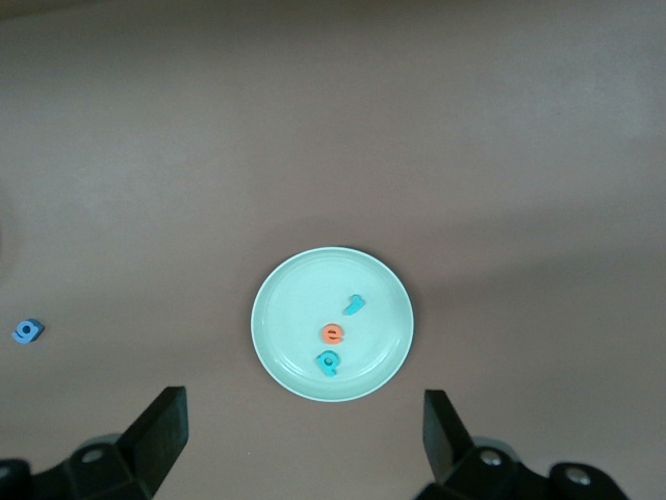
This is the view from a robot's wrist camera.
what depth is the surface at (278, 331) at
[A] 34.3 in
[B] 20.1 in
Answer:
B
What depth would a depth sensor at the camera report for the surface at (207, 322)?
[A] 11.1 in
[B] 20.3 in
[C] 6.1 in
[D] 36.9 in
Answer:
B
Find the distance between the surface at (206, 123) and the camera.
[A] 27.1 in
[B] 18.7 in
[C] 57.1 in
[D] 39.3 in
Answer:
B
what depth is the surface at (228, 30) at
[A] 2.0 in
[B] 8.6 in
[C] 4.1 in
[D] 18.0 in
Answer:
D
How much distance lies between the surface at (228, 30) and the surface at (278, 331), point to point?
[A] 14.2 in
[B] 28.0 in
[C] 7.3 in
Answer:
A
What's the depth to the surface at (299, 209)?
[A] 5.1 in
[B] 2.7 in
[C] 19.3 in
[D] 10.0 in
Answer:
C
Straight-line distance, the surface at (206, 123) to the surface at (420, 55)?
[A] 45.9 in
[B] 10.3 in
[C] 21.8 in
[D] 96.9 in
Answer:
B
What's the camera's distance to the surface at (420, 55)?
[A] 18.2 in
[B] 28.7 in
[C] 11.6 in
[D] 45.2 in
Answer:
A
